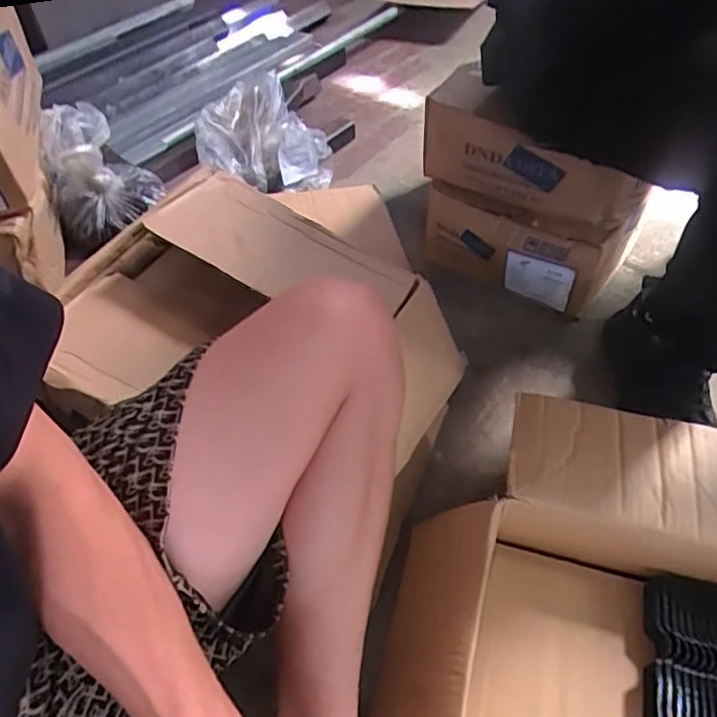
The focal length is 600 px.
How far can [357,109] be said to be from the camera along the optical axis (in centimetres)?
122.6

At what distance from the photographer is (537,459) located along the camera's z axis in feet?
2.015

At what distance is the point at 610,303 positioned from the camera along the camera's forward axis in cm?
96.3

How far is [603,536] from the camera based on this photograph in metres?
0.594

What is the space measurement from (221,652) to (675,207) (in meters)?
0.980

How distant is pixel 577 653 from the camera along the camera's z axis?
586mm

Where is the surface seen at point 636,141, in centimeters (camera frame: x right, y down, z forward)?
(39.6, -30.9, 85.6)

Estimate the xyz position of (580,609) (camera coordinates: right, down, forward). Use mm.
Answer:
(226, 256, 612)

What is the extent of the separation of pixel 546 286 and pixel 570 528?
411 mm

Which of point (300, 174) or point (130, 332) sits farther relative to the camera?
point (300, 174)

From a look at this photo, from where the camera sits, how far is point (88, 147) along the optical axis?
68.9cm

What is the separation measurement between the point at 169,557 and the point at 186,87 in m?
1.046

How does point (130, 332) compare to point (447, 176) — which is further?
point (447, 176)

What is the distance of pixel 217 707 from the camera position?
390 mm

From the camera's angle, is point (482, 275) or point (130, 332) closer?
point (130, 332)

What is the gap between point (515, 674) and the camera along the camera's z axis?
0.568 metres

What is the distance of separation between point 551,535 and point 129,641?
425 mm

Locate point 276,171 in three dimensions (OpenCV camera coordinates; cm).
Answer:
(-14.6, -33.2, 106.4)

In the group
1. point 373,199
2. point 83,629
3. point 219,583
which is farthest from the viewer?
point 373,199

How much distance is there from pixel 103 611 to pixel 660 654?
19.52 inches

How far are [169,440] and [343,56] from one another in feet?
3.898

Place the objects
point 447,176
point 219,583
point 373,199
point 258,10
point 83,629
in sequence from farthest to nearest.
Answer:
point 258,10, point 373,199, point 447,176, point 219,583, point 83,629

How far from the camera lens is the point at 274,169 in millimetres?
1062
